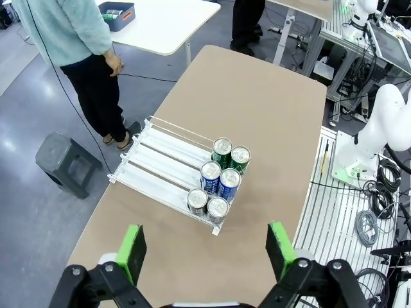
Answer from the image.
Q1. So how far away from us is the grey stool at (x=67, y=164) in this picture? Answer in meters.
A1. Somewhere near 1.316 m.

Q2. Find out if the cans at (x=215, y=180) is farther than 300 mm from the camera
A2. yes

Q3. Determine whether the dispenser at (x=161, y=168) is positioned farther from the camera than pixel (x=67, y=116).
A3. no

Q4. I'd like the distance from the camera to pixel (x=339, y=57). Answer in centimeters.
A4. Roughly 177.2 cm.

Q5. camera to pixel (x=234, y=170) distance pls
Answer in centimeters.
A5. That's 57.7 cm.

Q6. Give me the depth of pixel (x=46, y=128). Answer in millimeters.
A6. It's about 1878 mm away.

